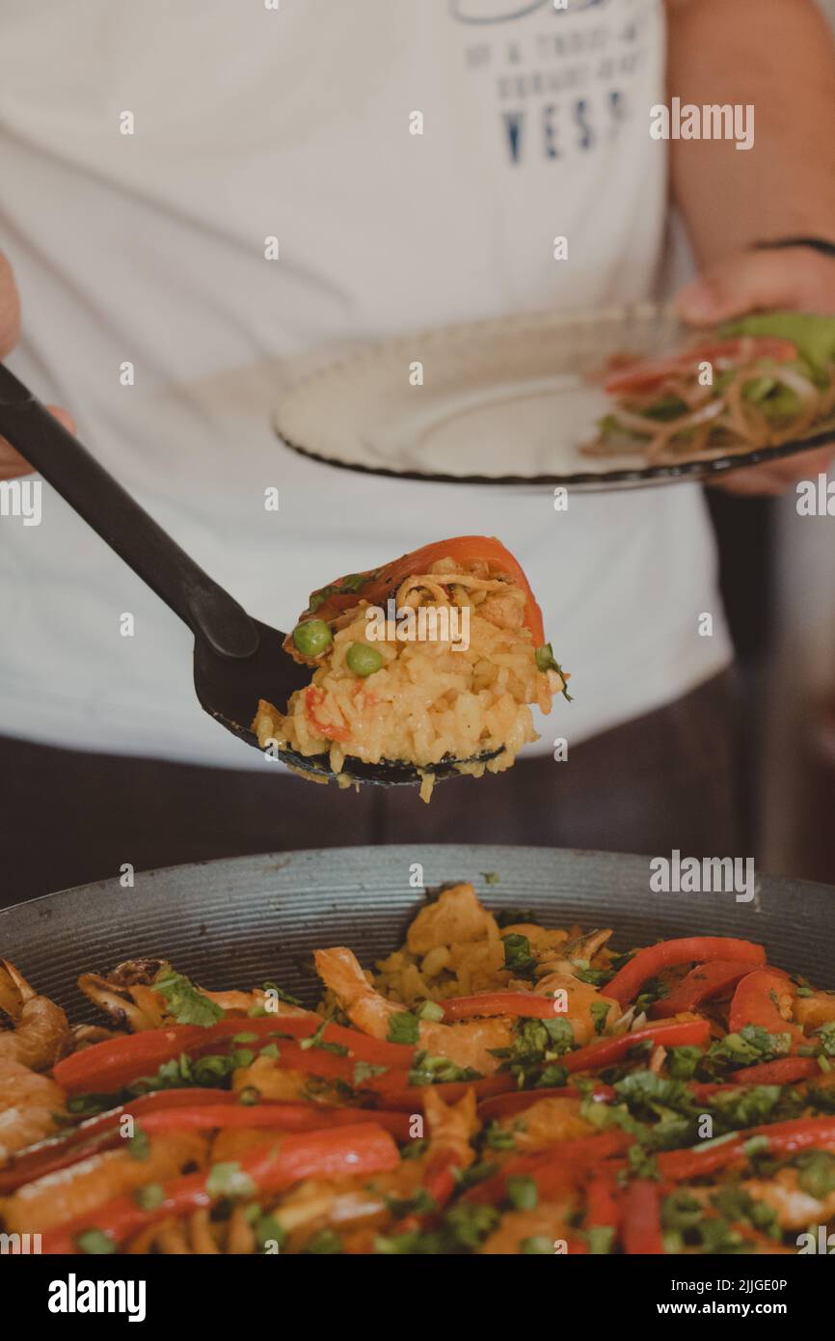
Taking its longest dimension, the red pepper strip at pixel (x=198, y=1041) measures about 10 cm.
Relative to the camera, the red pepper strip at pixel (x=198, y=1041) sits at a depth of 54 cm.
